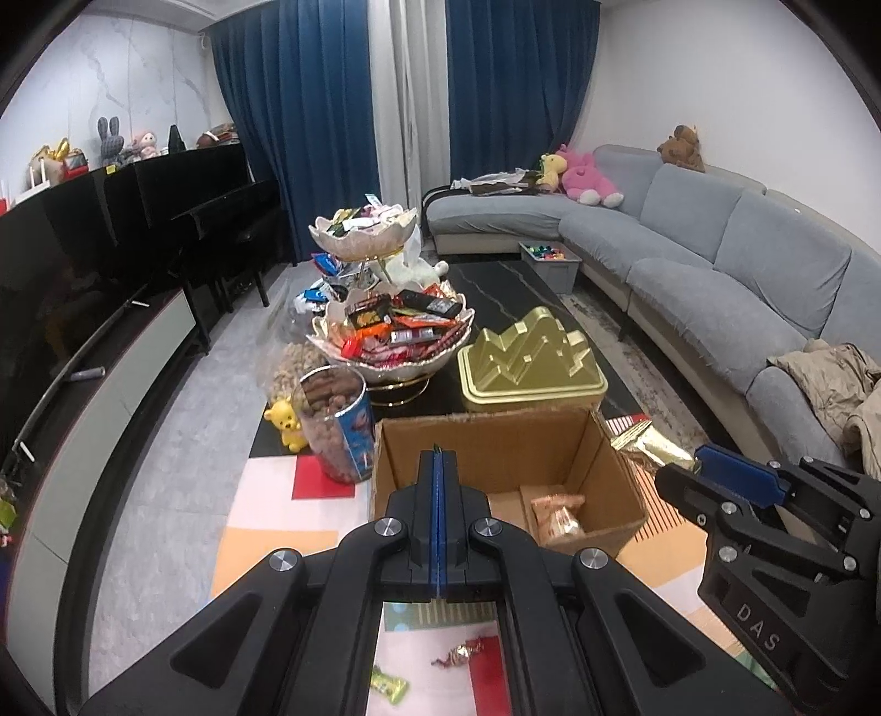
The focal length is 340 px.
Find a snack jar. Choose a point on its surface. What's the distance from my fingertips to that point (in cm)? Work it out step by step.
Where the fingertips would meet: at (436, 462), depth ≈ 13.1 cm
Snack jar: at (335, 436), depth ≈ 38.8 cm
Forward = object depth - fingertip depth = 38.8 - 13.1 = 25.7 cm
Right of the fingertips ≈ -12.1 cm
Down from the fingertips ≈ 3.9 cm
Straight-line distance = √(forward² + right² + down²) = √(25.7² + (-12.1)² + 3.9²) = 28.7 cm
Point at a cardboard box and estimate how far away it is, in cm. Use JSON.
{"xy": [521, 456], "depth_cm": 37.7}
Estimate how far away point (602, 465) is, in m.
0.322
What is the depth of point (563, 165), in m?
2.042
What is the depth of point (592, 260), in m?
1.470
